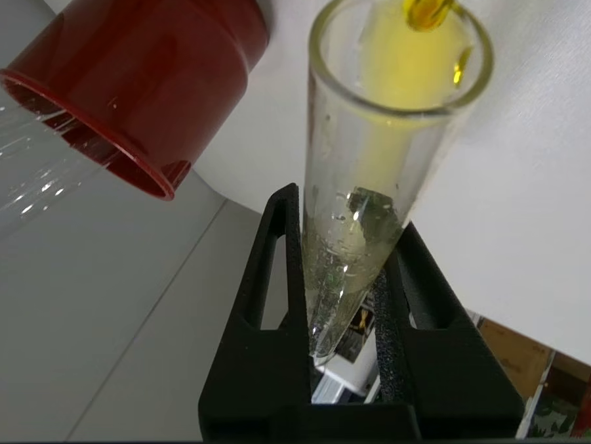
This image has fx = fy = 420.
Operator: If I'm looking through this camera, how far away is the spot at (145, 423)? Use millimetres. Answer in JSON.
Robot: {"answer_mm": 604}
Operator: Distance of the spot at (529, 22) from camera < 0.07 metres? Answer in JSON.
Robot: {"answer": false}
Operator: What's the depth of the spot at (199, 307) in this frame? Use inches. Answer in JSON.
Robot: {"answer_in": 24.7}
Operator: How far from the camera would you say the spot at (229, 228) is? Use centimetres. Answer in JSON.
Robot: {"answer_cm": 62.5}
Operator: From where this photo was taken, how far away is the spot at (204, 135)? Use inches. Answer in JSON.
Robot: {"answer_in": 7.4}
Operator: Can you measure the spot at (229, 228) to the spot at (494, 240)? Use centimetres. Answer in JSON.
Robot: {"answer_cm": 42.5}
